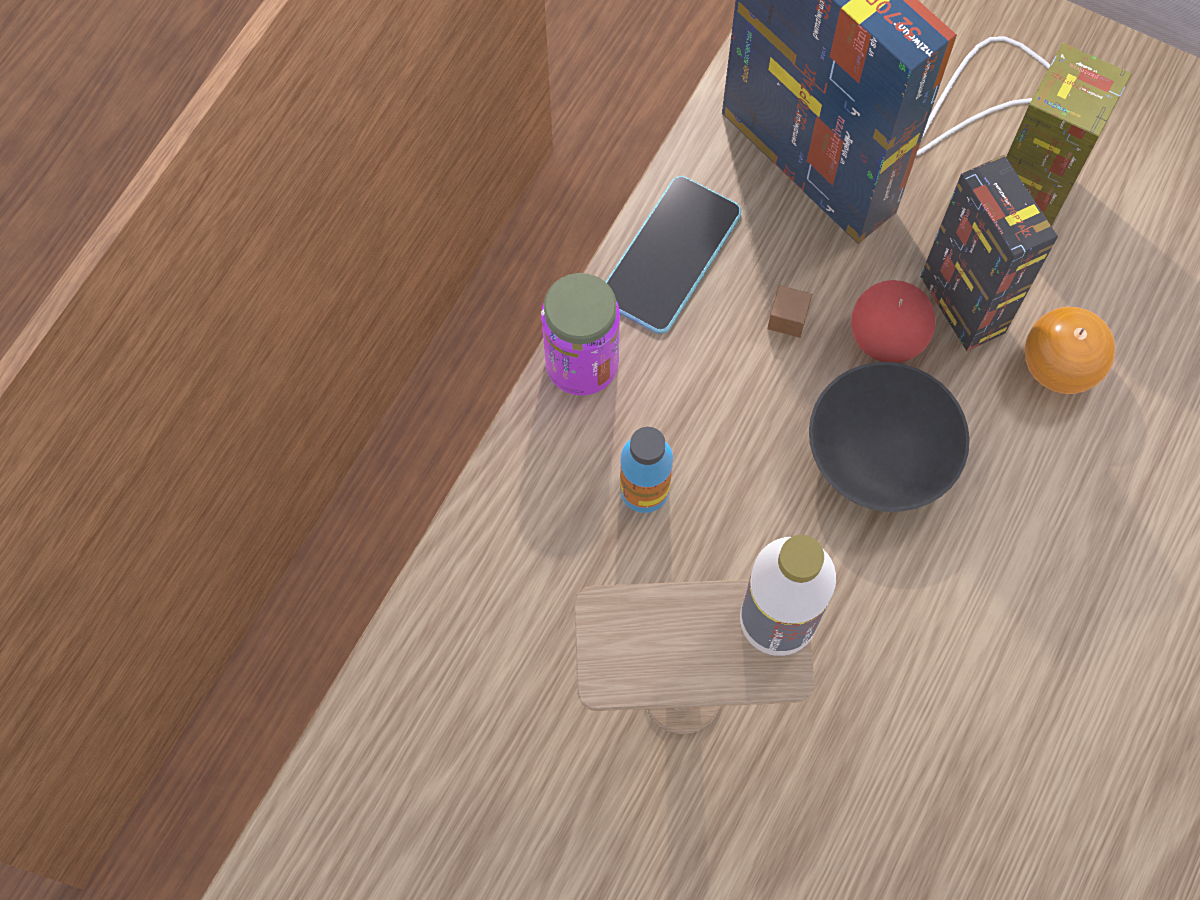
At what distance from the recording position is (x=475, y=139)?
2.23 meters

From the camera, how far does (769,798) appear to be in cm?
141.5

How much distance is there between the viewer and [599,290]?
1.44 meters

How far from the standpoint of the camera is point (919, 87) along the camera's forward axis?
136.7cm

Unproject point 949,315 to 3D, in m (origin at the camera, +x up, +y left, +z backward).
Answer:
(0.126, -0.329, -1.560)

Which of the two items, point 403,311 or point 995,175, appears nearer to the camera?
point 995,175

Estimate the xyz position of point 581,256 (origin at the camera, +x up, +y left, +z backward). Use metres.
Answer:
(0.293, 0.028, -2.513)

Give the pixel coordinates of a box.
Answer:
(987,252)

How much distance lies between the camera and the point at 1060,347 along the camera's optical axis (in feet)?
4.87

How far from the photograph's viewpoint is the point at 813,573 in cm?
111.1

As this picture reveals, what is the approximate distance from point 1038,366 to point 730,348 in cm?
28.1

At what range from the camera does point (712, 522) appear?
1.50 m

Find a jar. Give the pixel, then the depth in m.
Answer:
[581,333], 1.426 m

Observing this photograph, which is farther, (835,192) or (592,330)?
(835,192)

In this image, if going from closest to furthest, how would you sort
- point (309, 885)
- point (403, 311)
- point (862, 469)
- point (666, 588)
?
1. point (666, 588)
2. point (309, 885)
3. point (862, 469)
4. point (403, 311)

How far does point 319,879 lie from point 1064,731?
25.55 inches

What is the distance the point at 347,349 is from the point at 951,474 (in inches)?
36.97

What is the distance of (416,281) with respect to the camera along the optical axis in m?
2.28

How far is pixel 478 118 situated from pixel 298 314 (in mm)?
424
